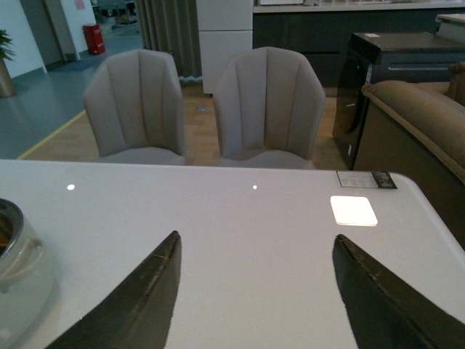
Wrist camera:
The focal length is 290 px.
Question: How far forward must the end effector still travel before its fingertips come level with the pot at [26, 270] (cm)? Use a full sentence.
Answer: Ignoring sideways offset, the pot at [26, 270] is ahead of the fingertips along the gripper's pointing direction by 18.1 cm.

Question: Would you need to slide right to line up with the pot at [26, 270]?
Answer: no

